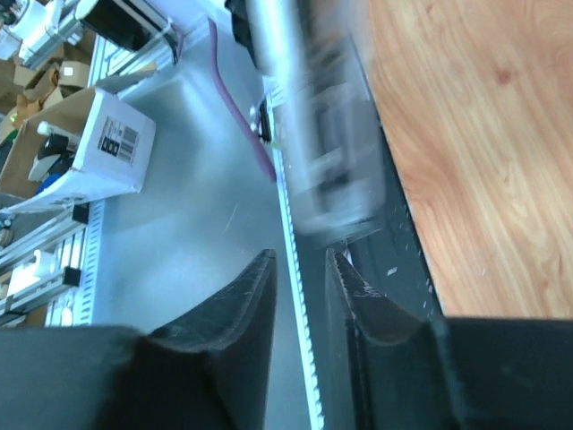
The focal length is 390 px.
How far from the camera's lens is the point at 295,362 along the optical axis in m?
0.352

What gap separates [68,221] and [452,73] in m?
0.613

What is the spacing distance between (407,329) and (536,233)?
0.862 ft

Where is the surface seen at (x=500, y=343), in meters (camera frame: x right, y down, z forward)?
(0.019, 0.011, 0.033)

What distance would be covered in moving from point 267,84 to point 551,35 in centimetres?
32.2

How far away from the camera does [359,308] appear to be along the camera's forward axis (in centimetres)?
8.6

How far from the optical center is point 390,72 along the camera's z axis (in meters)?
0.408

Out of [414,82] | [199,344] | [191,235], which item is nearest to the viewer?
[199,344]

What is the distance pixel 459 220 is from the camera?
31.4 cm

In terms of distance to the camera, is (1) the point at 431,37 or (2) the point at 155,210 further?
(2) the point at 155,210

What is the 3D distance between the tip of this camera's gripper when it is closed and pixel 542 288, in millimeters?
218

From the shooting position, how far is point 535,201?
0.286m

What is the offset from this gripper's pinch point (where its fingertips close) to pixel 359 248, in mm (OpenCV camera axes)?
(68, 14, 203)

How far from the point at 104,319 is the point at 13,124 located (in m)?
2.983

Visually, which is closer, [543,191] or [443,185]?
[543,191]

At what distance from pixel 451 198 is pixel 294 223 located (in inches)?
6.23

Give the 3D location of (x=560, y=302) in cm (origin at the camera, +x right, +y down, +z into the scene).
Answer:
(18.9, 6.0, 25.6)

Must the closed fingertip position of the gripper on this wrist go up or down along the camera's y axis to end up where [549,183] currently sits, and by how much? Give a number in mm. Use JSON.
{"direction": "up", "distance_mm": 42}

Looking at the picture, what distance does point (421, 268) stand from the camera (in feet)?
1.036

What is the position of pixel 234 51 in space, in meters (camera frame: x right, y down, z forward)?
(-0.080, -0.250, 0.587)

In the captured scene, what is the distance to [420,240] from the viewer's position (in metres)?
0.328

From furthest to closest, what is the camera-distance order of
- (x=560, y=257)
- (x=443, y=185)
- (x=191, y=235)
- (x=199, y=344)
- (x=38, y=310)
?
(x=38, y=310) → (x=191, y=235) → (x=443, y=185) → (x=560, y=257) → (x=199, y=344)

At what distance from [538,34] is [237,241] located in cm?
35.8

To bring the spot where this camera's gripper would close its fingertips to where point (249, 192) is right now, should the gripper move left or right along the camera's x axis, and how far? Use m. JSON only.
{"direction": "left", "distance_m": 0.044}

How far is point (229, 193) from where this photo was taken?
48.2 centimetres

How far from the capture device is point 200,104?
58.9 centimetres

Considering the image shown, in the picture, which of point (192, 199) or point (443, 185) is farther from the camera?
point (192, 199)
